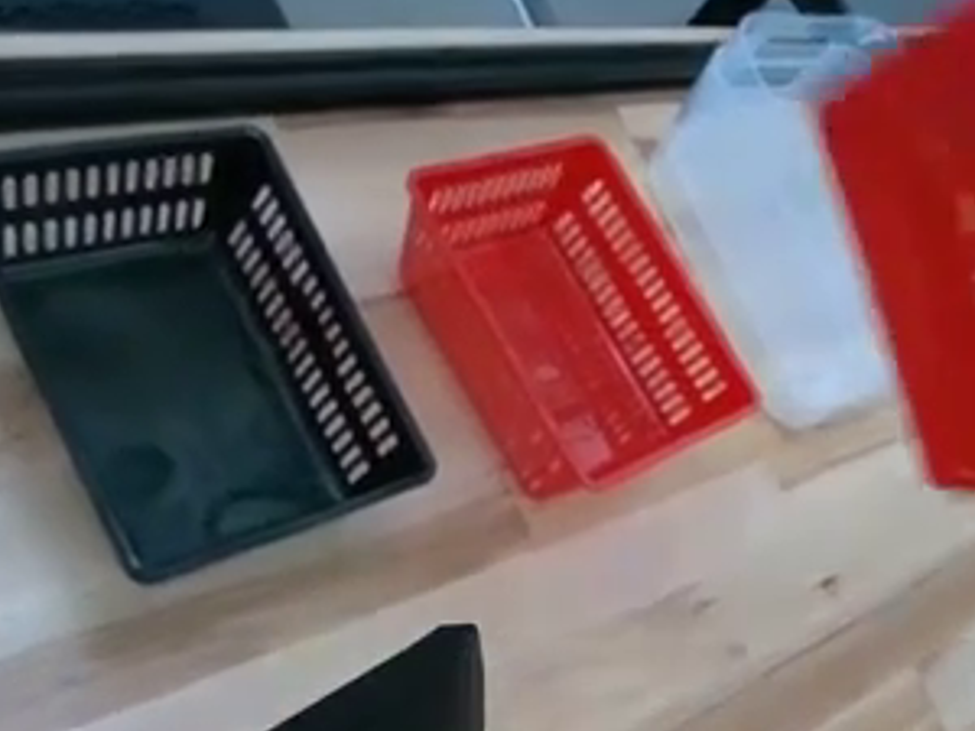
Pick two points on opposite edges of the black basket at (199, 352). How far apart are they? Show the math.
Actual size ≈ 11.3 cm
Edge pixels: (42, 389), (327, 254)
Size in pixels = √((327 − 42)² + (389 − 254)²) = 315 px
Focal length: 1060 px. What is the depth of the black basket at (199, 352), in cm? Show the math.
Distance from the camera = focal length × actual size / size in pixels = 1060 × 11.3 / 315 = 38.0 cm
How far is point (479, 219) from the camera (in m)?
0.489
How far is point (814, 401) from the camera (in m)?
0.588
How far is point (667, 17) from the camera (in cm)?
214.8
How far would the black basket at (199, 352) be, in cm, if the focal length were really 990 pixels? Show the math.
Distance from the camera = focal length × actual size / size in pixels = 990 × 11.3 / 315 = 35.5 cm
